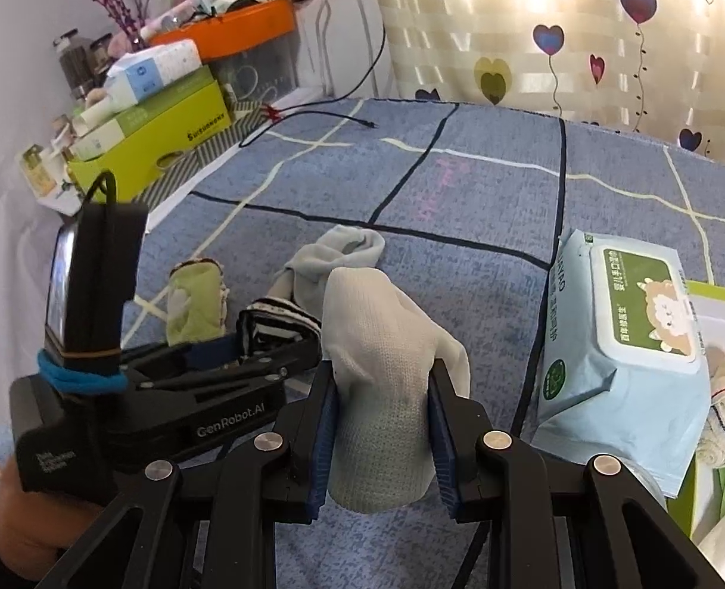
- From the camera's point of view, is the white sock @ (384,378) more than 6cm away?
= Yes.
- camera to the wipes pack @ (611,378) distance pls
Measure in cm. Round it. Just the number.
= 14
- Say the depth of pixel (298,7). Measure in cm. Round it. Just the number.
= 56
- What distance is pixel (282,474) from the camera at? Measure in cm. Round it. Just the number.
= 7
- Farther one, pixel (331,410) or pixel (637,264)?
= pixel (637,264)
